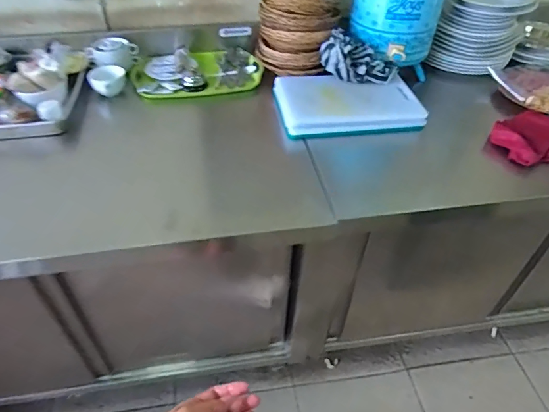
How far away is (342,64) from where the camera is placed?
40.10 inches

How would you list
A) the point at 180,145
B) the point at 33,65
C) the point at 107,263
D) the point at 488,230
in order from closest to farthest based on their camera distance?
1. the point at 107,263
2. the point at 33,65
3. the point at 488,230
4. the point at 180,145

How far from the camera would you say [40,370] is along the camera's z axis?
1.66 meters

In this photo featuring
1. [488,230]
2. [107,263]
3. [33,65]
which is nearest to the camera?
[107,263]

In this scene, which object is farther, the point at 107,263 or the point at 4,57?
the point at 4,57

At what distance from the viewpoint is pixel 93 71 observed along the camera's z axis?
1.04 meters

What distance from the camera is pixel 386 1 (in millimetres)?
1005

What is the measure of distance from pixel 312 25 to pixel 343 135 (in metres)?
0.29

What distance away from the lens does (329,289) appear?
100.1 cm

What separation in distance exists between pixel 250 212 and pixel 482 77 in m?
0.83

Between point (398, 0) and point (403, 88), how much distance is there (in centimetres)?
21.6

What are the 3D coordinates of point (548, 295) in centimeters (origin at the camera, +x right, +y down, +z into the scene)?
(83.4, 26.8, 129.4)

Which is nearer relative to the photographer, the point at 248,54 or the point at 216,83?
the point at 216,83

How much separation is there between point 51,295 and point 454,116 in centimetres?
114.6

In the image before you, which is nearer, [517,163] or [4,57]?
[517,163]

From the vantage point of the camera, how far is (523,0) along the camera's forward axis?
3.532 ft

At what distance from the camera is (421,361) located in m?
1.42

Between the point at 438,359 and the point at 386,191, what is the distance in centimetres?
69.6

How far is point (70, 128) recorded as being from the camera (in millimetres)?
983

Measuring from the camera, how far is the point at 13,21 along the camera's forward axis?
1.07 meters

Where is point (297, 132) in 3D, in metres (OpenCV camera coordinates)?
(0.054, -0.179, 0.958)

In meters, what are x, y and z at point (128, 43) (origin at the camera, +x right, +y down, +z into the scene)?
(-0.424, -0.473, 1.109)

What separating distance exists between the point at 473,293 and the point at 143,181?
112.1 cm
